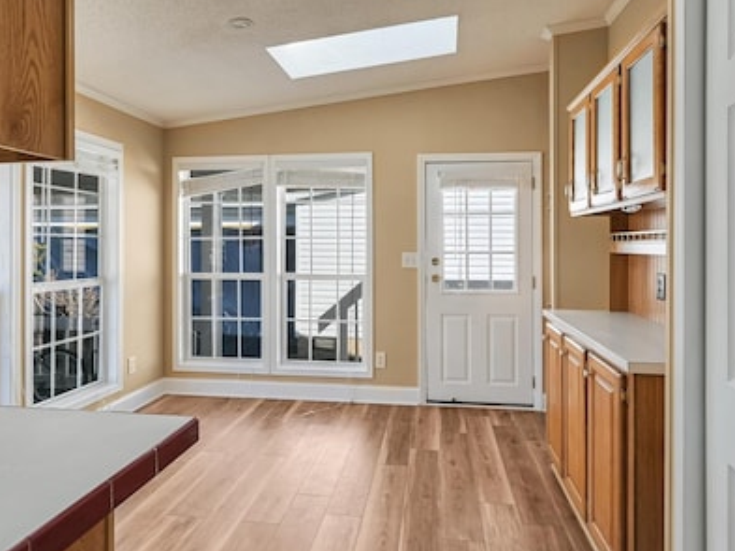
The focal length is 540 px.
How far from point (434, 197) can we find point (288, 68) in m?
1.52

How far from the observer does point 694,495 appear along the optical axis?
4.60 ft

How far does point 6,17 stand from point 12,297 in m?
2.69

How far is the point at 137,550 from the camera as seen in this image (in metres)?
2.40

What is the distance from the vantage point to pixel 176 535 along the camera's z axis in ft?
8.26

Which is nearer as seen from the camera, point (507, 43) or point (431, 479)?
point (431, 479)

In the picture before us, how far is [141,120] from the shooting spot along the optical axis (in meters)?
4.38

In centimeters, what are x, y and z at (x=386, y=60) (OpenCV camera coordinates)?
(14, -158, 389)

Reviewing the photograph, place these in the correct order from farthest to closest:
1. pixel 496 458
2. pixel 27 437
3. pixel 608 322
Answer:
pixel 496 458 → pixel 608 322 → pixel 27 437

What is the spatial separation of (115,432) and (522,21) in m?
3.30

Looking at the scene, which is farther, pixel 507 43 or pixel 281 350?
pixel 281 350

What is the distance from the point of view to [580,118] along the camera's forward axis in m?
2.97

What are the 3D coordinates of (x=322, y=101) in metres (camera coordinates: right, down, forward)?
(-0.38, -1.47, 4.51)

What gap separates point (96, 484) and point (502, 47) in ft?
12.3

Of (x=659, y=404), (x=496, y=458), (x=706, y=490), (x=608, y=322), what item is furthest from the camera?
(x=496, y=458)

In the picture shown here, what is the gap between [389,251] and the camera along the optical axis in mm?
4494

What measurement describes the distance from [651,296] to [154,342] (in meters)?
3.81

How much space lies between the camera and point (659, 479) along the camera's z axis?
1.82 m

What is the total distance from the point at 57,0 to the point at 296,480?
2.68 meters

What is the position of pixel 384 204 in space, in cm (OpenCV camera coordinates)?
(14, -60, 449)

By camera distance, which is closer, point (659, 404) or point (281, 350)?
point (659, 404)

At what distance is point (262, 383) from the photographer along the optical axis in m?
4.72

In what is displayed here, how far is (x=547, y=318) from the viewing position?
3019 millimetres
